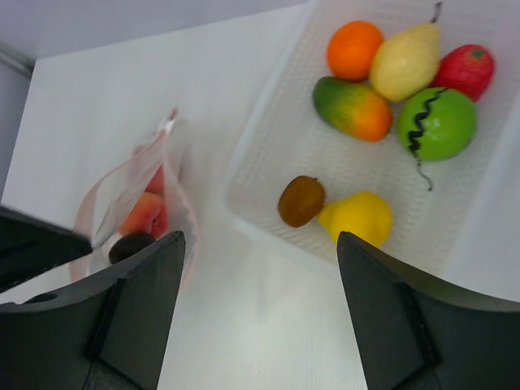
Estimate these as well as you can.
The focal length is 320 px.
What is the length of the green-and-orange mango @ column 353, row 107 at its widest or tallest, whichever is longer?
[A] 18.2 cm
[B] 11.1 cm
B
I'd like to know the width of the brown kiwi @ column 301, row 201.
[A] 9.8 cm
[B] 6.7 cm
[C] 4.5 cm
B
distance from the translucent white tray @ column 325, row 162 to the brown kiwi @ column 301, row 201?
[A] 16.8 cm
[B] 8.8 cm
B
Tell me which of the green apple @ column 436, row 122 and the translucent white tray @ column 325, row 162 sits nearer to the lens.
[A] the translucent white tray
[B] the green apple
B
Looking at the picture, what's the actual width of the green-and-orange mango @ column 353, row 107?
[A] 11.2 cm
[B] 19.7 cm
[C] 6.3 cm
C
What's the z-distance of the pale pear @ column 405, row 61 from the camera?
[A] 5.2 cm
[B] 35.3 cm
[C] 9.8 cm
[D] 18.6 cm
B
